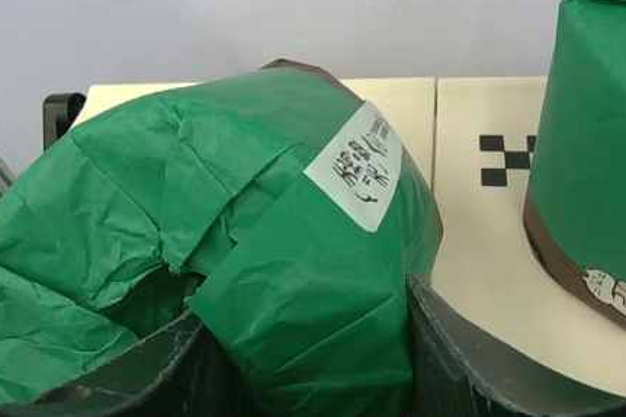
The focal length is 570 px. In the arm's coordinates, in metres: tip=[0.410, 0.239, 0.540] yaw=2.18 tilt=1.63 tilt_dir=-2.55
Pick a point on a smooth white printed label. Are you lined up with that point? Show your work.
Smooth white printed label: pixel (358, 166)
Going straight down, the gripper lands at: (321, 284)
Offset right in the picture ≈ 0.014 m
Offset up in the picture ≈ 0.011 m
Picture right, in the arm's axes = (cos(yaw), sin(yaw)) = (cos(2.18), sin(2.18)) = (-0.572, 0.820)
Picture up, in the arm's axes = (-sin(yaw), cos(yaw)) = (-0.820, -0.572)
Move = offset right * picture right + offset up * picture up = 0.014 * (-0.572, 0.820) + 0.011 * (-0.820, -0.572) = (-0.017, 0.005) m
Target = tip + move = (0.410, 0.239) + (-0.017, 0.005) = (0.393, 0.244) m
Length of the move = sqrt((-0.017)^2 + 0.005^2) = 0.018 m
Lined up (within 0.02 m)? 0.018 < 0.02, so yes
